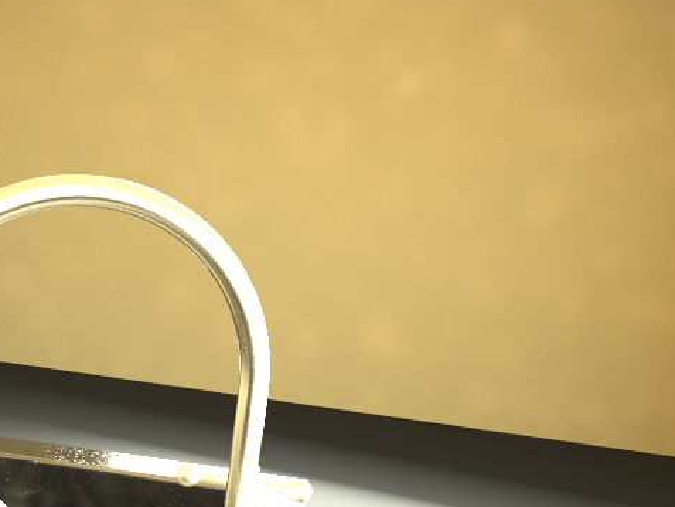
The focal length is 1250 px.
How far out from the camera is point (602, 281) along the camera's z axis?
236 inches

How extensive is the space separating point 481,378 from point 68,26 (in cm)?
258

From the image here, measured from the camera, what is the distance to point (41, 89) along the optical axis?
19.5 ft

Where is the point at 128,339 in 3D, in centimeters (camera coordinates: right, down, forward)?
(-102, 42, 604)

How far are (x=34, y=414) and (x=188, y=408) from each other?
77cm

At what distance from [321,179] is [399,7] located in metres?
0.87

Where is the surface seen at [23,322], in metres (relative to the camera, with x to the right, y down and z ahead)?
(-1.53, 0.33, 6.04)

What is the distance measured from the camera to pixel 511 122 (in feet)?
19.5

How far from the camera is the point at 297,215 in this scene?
5982mm

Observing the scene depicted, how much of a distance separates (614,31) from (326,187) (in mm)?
1519

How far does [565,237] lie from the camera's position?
5.98 m

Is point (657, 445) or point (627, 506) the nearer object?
point (627, 506)

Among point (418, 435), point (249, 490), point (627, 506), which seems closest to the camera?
point (249, 490)

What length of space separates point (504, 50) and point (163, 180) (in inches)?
67.6

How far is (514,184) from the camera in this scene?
596 cm

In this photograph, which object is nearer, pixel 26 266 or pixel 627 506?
pixel 627 506

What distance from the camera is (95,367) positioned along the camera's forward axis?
6.05 metres

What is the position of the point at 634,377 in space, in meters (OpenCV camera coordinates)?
(1.41, 0.59, 6.03)

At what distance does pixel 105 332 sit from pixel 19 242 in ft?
1.96

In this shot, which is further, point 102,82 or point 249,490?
point 102,82

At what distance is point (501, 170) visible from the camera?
19.5ft

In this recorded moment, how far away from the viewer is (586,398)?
604 centimetres

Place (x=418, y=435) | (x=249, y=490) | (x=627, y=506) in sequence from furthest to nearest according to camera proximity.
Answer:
(x=418, y=435) > (x=627, y=506) > (x=249, y=490)
